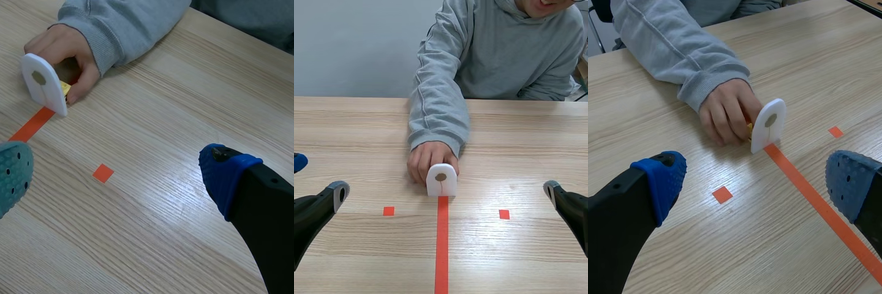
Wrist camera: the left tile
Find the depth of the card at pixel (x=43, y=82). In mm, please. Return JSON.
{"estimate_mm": 292}

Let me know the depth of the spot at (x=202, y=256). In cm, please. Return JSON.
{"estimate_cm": 27.5}

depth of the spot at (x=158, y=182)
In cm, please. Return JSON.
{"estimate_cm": 30.8}

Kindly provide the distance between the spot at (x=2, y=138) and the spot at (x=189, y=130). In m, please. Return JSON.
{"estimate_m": 0.253}

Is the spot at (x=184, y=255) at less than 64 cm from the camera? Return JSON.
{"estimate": true}

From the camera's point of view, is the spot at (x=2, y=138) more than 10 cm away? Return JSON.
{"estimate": true}

